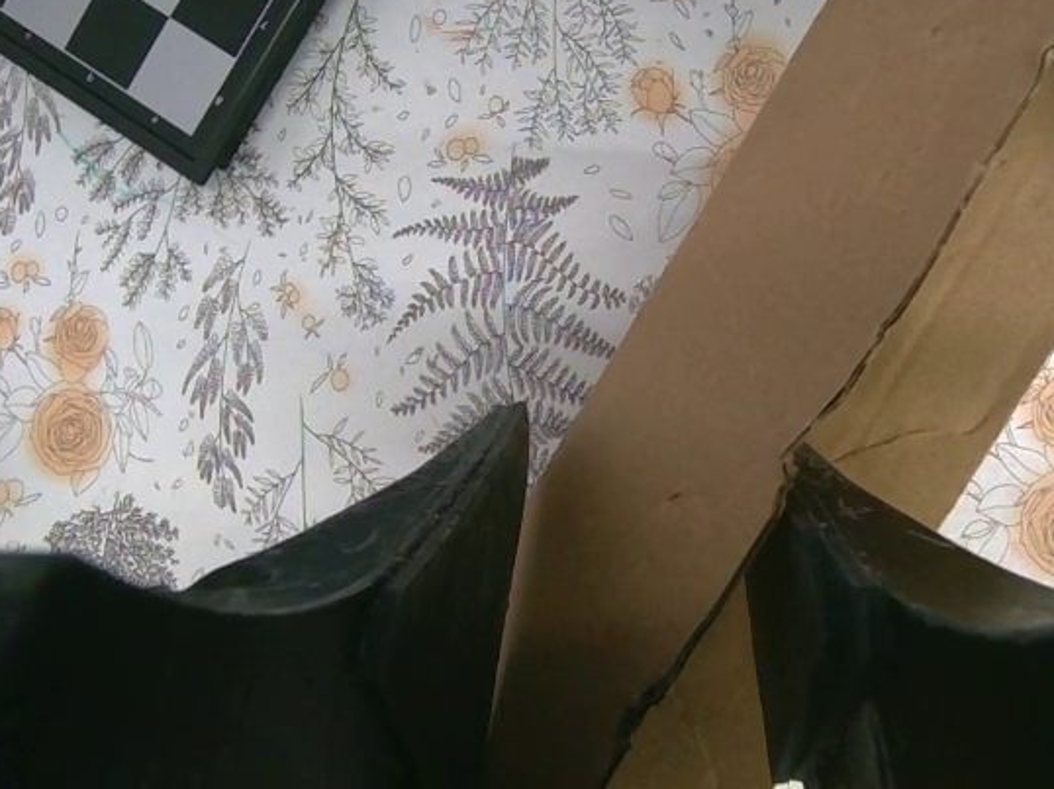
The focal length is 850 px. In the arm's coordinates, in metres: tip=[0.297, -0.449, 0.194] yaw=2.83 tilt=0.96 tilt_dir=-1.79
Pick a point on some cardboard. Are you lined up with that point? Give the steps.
Cardboard: at (955, 157)
Spot straight below the gripper: (638, 434)
Offset right in the picture ≈ 0.045 m
Offset up in the picture ≈ 0.034 m
Picture right, in the arm's axes = (cos(yaw), sin(yaw)) = (cos(2.83), sin(2.83)) = (-0.952, 0.307)
Picture up, in the arm's axes = (-sin(yaw), cos(yaw)) = (-0.307, -0.952)
Move = offset right · picture right + offset up · picture up = 0.045 · (-0.952, 0.307) + 0.034 · (-0.307, -0.952) = (-0.053, -0.019) m
Target = tip + move = (0.297, -0.449) + (-0.053, -0.019) = (0.244, -0.468) m
Distance to move = √((-0.053)² + (-0.019)²) = 0.056 m
Lined up (within 0.02 m)? 0.056 ≥ 0.02, so no
